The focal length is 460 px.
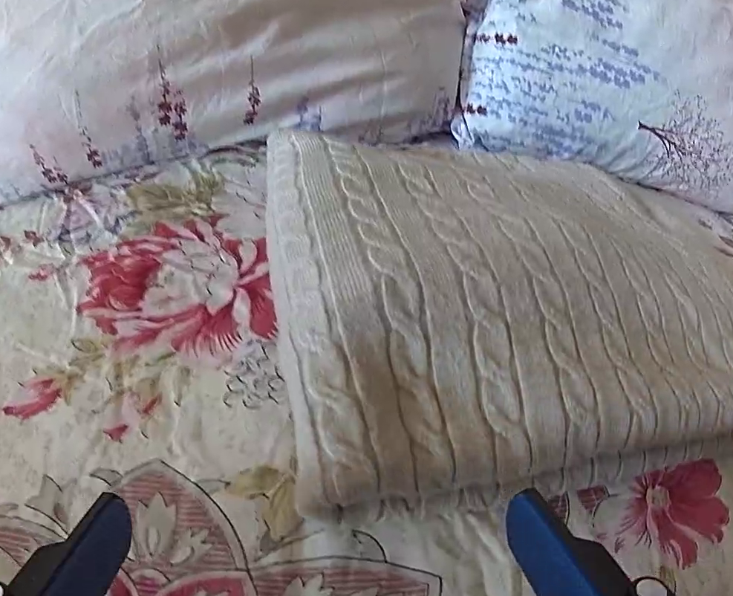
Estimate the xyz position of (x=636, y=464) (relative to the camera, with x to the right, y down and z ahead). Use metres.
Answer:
(0.111, 0.061, 0.152)

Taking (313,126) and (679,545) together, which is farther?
(313,126)

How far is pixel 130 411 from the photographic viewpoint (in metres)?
0.164

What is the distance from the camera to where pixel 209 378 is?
0.179m

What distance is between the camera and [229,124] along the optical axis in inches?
11.80

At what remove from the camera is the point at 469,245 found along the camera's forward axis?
16.8 centimetres

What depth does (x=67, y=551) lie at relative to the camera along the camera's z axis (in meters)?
0.066

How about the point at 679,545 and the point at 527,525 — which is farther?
the point at 679,545

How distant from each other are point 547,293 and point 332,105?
0.225 meters

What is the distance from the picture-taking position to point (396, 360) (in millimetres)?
142

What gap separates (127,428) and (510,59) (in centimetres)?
35.9

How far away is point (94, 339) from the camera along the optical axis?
0.191m

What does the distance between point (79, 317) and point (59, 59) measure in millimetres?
175

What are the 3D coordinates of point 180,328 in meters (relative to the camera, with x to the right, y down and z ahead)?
(-0.086, 0.012, 0.200)

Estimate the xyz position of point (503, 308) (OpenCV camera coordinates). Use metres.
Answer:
(0.047, 0.002, 0.151)

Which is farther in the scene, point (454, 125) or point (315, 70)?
point (454, 125)

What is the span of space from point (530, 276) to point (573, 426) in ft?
0.184

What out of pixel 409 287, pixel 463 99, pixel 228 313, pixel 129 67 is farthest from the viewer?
pixel 463 99

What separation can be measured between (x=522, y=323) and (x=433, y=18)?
28.0 cm

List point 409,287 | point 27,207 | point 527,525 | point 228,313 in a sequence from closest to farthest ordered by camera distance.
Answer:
point 527,525 → point 409,287 → point 228,313 → point 27,207

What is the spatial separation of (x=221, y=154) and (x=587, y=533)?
1.092ft

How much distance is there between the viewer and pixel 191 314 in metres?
0.207

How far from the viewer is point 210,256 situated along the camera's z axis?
241 millimetres
